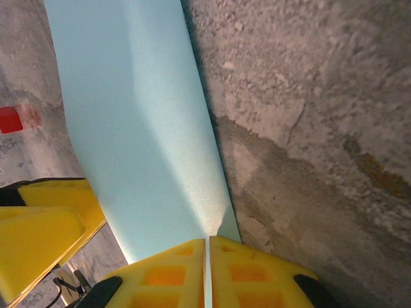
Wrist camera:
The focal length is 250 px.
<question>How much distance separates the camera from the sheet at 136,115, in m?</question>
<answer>0.10</answer>
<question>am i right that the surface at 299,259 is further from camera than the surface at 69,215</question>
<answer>No.</answer>
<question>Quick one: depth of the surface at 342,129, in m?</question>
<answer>0.05</answer>
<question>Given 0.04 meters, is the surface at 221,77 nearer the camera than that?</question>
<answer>No.</answer>
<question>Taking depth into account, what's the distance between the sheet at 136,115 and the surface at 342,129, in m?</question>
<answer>0.07</answer>
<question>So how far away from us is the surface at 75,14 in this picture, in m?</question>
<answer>0.11</answer>
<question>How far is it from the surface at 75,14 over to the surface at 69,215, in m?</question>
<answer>0.09</answer>
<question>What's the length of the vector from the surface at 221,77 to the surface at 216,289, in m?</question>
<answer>0.05</answer>
